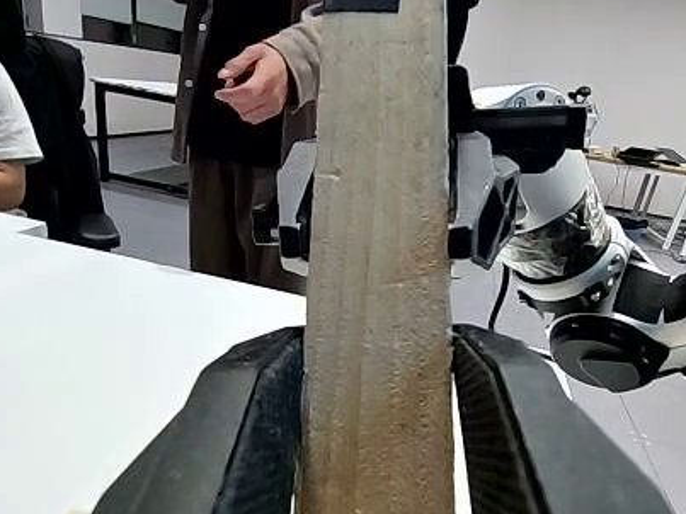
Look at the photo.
Input: Distance of pixel <395, 65> from the lens, in millimeters?
Output: approx. 118 mm
Input: Given pixel <33, 223> and pixel <441, 358>, return the one closer to the camera.
Output: pixel <441, 358>
Input: Say the depth of pixel <339, 509>. Measure in millimeters.
Output: approx. 83 mm
Input: how far away is pixel <438, 445> from the camera in this shot
Measure in millimeters.
Output: approx. 86 mm
Input: Depth of pixel <424, 16> from the viewer, in millimeters?
Output: approx. 122 mm
Input: Looking at this photo, what's the depth of pixel <290, 361>, in millimeters?
Output: approx. 86 mm
